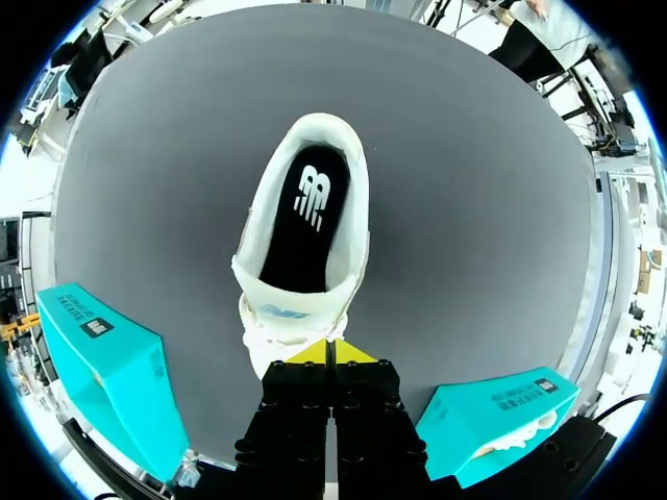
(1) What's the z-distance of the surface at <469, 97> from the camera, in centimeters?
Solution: 23.7 centimeters
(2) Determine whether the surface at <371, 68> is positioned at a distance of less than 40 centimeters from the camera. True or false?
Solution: True
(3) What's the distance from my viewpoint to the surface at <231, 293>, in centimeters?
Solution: 24.7 centimeters
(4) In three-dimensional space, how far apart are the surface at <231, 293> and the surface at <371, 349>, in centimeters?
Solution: 18.7 centimeters
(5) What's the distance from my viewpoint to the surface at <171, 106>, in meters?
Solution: 0.222 meters
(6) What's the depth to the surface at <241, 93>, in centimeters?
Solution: 22.7 centimeters
